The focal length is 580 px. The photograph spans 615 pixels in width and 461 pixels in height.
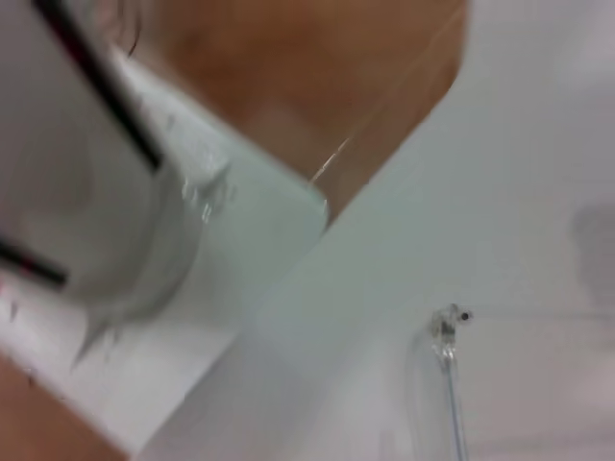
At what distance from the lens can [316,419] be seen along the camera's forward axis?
25.3 centimetres

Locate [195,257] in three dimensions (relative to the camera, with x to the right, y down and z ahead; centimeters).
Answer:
(-15.9, 3.5, 78.1)

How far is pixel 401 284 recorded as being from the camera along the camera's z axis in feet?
0.876

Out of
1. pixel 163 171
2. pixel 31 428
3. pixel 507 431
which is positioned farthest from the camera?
pixel 31 428

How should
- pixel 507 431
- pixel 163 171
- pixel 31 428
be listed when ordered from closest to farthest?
pixel 507 431, pixel 163 171, pixel 31 428

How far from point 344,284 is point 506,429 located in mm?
93

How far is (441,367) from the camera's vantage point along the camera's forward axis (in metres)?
0.258

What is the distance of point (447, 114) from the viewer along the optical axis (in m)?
0.286

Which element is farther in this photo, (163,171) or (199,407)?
(163,171)

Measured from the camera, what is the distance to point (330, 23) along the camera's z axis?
1.209 meters

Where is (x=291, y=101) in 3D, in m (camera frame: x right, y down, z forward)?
(-0.044, -0.261, 1.162)

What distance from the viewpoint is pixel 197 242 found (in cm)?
78.5

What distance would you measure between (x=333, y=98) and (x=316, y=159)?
136 millimetres

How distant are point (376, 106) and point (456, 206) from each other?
917 mm

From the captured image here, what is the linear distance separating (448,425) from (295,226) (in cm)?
55.4

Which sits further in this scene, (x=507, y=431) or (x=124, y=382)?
(x=124, y=382)

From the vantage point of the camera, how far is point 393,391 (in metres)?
0.256

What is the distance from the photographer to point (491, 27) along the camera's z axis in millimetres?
297

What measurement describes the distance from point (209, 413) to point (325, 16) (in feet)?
3.600

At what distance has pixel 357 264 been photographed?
26.9cm

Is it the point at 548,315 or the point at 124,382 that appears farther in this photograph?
the point at 124,382

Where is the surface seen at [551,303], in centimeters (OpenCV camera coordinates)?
(10.7, 3.3, 26.5)

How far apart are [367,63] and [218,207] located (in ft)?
1.798
